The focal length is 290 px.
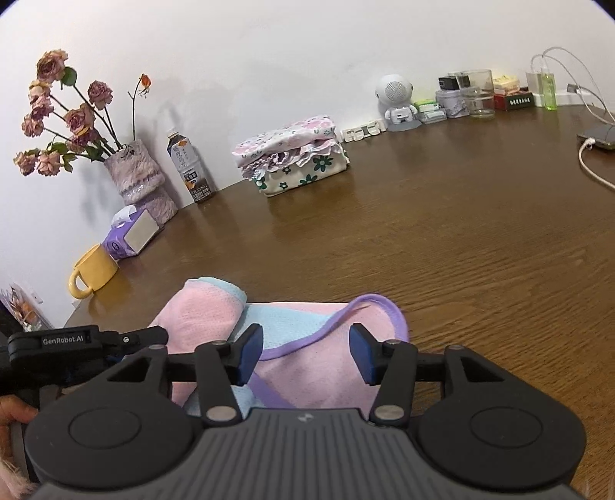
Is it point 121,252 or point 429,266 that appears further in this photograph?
point 121,252

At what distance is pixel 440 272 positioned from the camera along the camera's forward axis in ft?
0.706

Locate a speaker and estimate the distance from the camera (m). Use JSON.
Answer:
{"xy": [396, 100], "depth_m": 0.545}

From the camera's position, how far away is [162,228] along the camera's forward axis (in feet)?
2.202

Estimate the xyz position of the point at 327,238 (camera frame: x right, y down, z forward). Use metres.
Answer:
(0.023, -0.024, 0.323)

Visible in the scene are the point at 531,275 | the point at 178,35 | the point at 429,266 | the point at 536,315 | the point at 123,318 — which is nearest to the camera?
the point at 536,315

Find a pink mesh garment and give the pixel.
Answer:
(308, 346)

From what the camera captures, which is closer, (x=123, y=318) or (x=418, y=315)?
(x=418, y=315)

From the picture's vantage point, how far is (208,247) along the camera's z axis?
1.442ft

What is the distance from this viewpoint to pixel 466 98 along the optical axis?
1.560ft

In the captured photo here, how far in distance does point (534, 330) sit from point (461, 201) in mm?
181

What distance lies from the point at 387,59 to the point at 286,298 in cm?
61.9

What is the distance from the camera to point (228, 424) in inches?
2.10

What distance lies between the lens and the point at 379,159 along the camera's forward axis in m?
0.468

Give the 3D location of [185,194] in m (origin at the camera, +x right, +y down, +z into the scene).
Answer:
(-0.346, -0.185, 0.750)

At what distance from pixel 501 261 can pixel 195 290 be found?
0.270m

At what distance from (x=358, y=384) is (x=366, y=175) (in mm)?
343

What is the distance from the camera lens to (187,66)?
56.0 centimetres

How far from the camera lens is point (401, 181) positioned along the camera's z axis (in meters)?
0.370
